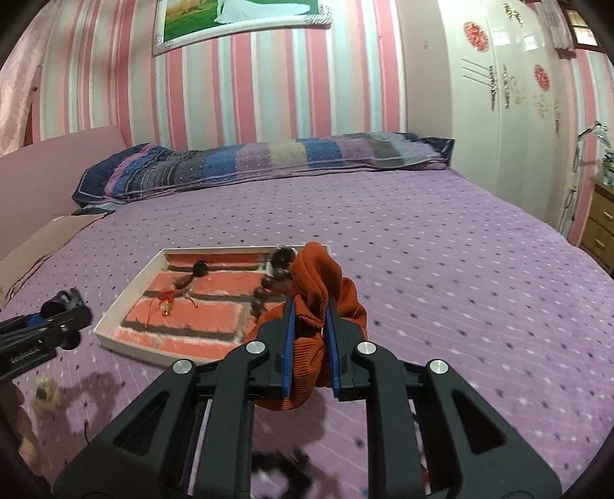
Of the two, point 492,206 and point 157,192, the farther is point 157,192.
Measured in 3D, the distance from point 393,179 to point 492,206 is 43 cm.
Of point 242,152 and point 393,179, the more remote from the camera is point 242,152.
